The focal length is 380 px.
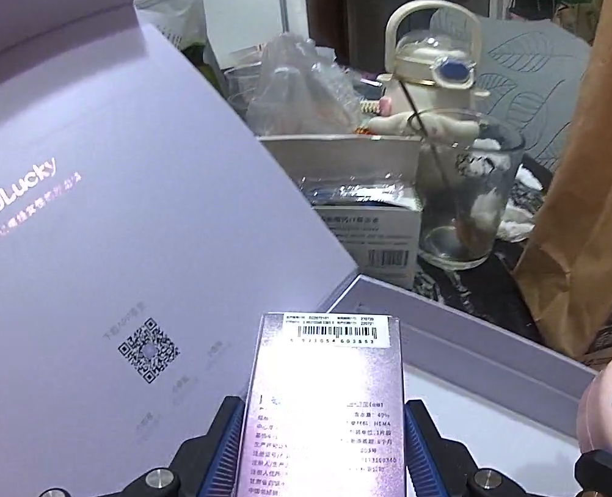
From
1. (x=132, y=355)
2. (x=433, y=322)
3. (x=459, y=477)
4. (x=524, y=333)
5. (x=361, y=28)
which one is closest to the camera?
(x=459, y=477)

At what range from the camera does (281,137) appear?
9.32 inches

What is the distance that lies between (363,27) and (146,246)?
3523mm

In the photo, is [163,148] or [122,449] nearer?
[122,449]

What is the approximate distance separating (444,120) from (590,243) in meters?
0.167

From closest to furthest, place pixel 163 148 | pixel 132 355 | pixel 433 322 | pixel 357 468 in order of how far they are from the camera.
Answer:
pixel 357 468 → pixel 132 355 → pixel 163 148 → pixel 433 322

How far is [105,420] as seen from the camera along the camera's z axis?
112 mm

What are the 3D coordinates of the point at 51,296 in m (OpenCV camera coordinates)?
(-0.095, 0.014, 0.116)

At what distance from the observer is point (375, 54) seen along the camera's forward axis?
2.979 metres

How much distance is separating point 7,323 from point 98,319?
1.48 inches

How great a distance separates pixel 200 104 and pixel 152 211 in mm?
67

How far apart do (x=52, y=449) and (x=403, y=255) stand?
0.751 feet

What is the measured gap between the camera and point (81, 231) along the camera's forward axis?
0.426ft

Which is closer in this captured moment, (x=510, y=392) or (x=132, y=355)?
(x=132, y=355)

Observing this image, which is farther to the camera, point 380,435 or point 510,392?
point 510,392

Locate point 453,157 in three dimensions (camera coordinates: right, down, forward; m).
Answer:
(0.095, -0.062, 0.229)

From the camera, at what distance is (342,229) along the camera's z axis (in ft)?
0.798

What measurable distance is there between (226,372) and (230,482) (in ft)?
0.198

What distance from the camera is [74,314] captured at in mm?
119

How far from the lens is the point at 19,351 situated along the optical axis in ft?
0.338

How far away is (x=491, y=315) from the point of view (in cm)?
24.3

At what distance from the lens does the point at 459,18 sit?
59.0 cm

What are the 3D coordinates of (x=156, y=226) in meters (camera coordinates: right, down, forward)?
(-0.062, -0.011, 0.148)
